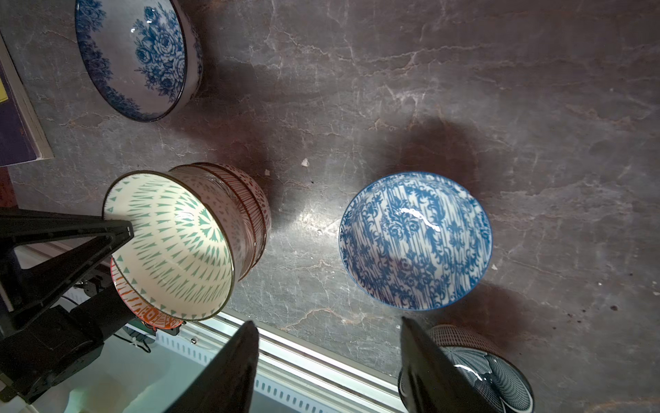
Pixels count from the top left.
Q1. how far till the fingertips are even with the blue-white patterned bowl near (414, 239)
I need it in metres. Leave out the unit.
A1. 0.133

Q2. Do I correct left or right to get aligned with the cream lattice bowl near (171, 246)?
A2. left

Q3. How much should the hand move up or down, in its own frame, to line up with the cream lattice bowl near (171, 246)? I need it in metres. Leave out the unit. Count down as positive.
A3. 0.049

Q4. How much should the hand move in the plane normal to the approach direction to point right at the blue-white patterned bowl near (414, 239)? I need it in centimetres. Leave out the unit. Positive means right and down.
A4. [8.9, 4.9]

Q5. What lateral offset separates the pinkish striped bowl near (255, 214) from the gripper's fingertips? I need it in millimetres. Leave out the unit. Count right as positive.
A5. -63

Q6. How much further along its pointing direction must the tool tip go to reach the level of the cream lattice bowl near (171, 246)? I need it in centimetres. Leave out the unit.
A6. 12.0

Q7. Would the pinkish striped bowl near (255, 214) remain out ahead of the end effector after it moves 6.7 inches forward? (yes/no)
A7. No

